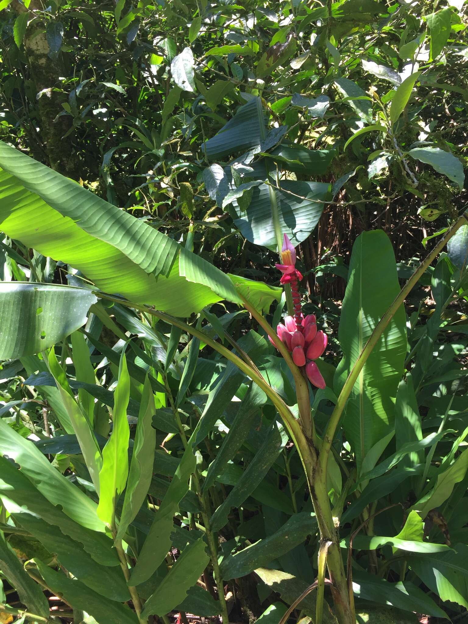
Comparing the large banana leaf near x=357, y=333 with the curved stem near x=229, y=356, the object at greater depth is the large banana leaf.
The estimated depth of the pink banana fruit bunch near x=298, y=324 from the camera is 1.29 metres.
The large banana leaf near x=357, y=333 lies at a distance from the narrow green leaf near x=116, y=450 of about 0.69 metres.
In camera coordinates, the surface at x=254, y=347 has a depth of 1.64 metres.
